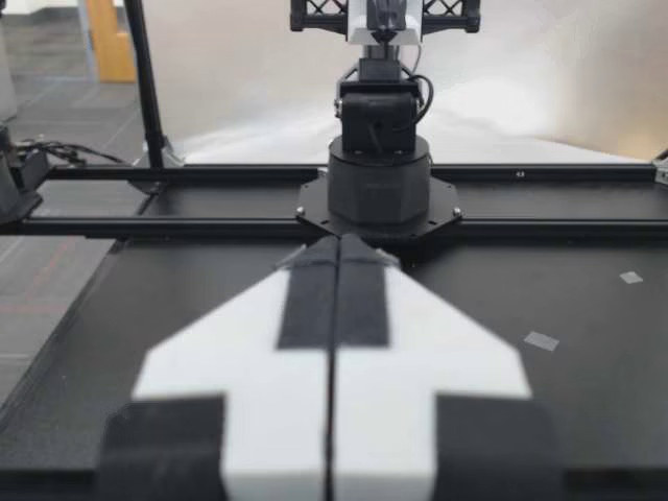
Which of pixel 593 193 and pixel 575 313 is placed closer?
pixel 575 313

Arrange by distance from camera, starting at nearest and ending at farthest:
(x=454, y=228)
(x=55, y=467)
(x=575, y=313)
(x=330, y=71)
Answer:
1. (x=55, y=467)
2. (x=575, y=313)
3. (x=454, y=228)
4. (x=330, y=71)

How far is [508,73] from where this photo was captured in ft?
3.273

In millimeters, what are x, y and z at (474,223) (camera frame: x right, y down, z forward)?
(173, -44, 803)

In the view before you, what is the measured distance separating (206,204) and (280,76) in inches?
8.70

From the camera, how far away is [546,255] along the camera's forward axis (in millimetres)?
778

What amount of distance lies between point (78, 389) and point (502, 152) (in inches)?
28.92

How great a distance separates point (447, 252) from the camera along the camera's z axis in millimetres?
788

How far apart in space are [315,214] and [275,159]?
0.258 m

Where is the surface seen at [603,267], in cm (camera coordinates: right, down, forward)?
(30.8, 0.9, 74.9)

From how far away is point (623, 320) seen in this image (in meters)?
0.658

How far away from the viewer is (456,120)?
3.436ft

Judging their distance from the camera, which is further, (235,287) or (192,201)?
(192,201)

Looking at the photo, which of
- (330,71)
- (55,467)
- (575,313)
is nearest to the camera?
(55,467)

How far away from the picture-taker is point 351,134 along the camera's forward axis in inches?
29.19

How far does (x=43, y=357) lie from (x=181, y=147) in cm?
47.8

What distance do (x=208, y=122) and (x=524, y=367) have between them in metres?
0.622

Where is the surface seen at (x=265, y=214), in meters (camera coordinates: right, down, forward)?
(-0.087, -0.061, 0.887)

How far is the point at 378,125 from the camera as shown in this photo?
0.728 metres

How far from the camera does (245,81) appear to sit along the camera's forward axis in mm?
976

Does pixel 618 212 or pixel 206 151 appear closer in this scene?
pixel 618 212

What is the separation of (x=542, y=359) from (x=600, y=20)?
1.886 feet

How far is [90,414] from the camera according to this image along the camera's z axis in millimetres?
553
